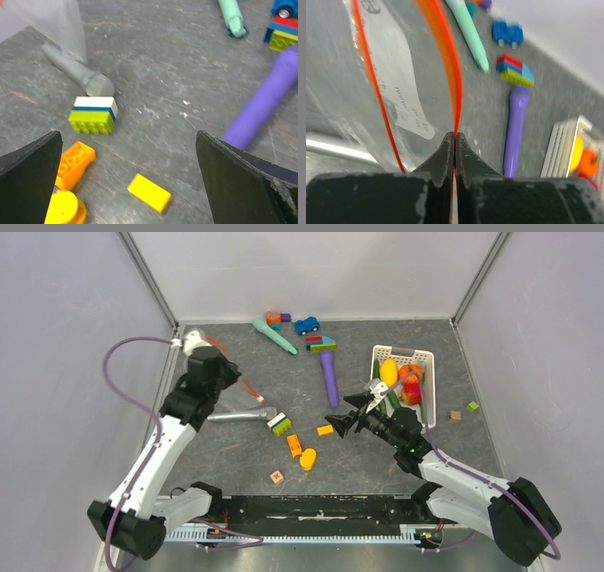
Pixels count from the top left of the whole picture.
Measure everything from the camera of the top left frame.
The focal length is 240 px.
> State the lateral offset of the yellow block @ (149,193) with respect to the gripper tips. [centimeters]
2.4 cm to the right
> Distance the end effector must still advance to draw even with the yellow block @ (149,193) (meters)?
about 0.021 m
